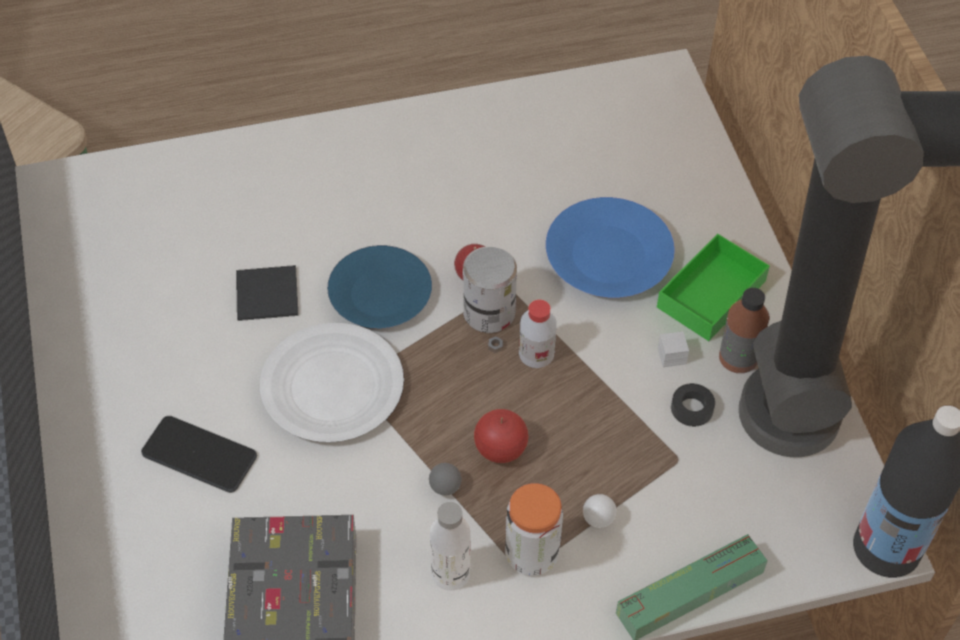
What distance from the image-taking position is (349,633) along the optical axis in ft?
5.902

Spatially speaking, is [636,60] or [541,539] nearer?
[541,539]

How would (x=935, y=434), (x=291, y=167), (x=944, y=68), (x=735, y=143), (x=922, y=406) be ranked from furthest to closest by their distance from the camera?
(x=944, y=68)
(x=735, y=143)
(x=291, y=167)
(x=922, y=406)
(x=935, y=434)

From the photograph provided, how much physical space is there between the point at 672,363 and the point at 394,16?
162.7cm

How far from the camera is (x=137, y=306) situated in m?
2.158

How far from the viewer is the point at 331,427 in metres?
2.026

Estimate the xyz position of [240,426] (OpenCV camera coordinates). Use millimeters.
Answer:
(-324, 144, 2040)

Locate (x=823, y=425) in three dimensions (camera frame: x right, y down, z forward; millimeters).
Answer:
(450, 138, 1976)

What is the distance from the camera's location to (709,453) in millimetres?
2020

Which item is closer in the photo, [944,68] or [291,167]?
[291,167]

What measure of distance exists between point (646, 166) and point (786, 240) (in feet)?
0.813

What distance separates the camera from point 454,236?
2.238 m

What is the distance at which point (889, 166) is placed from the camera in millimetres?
1563

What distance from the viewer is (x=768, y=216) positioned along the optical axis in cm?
239.9

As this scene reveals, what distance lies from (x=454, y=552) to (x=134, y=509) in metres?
0.446

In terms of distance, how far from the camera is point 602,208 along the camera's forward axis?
2252mm

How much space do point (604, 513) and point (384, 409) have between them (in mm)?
335
